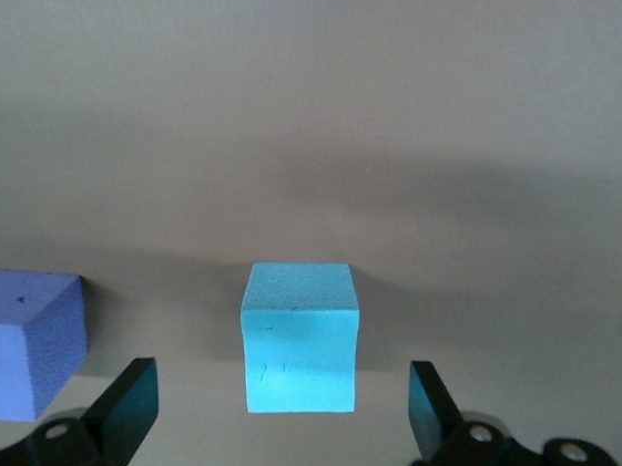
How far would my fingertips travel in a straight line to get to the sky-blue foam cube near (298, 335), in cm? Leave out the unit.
5.0
